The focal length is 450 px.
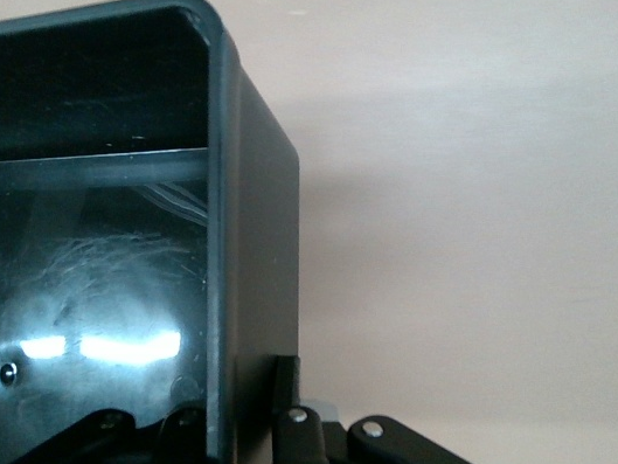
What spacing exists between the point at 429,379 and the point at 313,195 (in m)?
0.182

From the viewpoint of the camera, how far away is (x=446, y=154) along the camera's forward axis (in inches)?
13.81

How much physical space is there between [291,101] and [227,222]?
273 millimetres

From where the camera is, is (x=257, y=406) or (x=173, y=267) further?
(x=173, y=267)

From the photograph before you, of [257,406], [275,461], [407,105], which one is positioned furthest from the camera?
[407,105]

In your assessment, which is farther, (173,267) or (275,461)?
(173,267)

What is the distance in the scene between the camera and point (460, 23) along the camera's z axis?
334 millimetres

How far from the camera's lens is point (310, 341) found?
0.392 metres

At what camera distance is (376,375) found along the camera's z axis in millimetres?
390

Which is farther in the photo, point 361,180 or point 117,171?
point 361,180

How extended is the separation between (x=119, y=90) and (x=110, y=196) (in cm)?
9.7

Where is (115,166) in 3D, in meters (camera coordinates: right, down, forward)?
(-0.099, -0.034, 0.227)

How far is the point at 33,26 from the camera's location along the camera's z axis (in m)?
0.108

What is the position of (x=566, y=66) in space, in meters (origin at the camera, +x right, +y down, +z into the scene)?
(0.189, -0.122, 0.329)

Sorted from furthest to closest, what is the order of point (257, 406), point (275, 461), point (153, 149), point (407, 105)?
point (407, 105) → point (153, 149) → point (257, 406) → point (275, 461)

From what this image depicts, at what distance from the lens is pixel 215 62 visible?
0.105 m

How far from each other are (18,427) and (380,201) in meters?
0.278

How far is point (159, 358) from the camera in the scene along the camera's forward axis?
220 mm

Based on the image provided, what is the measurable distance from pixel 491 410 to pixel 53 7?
1.642 ft

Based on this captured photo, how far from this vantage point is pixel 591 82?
329mm

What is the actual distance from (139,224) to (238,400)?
14.4 cm

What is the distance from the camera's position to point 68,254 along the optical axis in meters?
0.236

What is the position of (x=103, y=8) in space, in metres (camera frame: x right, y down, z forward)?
(-0.049, -0.053, 0.104)
